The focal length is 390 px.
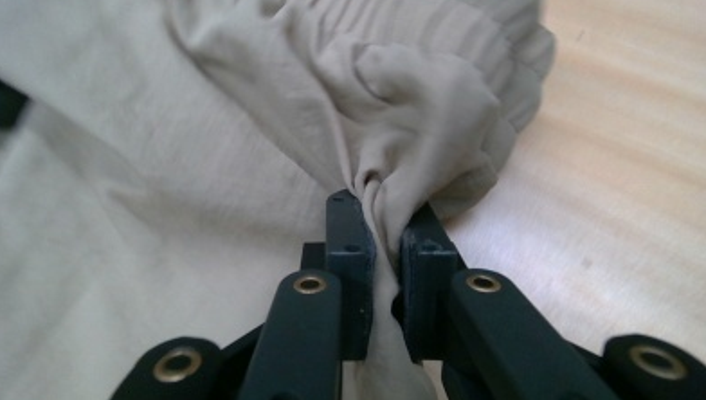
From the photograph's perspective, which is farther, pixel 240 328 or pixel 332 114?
pixel 332 114

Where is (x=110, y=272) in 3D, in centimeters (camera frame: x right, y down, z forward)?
(-7.9, 2.4, 12.5)

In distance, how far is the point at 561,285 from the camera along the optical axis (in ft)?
0.41

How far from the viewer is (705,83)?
0.15 m

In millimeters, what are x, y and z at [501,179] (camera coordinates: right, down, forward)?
(52, -7, 138)

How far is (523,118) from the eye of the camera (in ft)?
0.48

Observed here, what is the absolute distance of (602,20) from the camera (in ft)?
0.56

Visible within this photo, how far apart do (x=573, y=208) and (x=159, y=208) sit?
0.465 ft

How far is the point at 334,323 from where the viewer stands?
60mm

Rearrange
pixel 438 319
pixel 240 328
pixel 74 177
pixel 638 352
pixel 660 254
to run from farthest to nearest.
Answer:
pixel 74 177
pixel 660 254
pixel 240 328
pixel 438 319
pixel 638 352

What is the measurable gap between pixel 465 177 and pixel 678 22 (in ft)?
0.45

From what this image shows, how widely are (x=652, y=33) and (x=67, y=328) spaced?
244 mm

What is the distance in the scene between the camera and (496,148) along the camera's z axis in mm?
135

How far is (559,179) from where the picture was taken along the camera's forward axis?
14.0 centimetres

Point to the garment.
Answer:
[393,92]

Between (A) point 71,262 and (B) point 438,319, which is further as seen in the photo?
(A) point 71,262

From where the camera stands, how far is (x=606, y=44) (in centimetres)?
16.6

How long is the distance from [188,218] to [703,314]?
0.529 feet
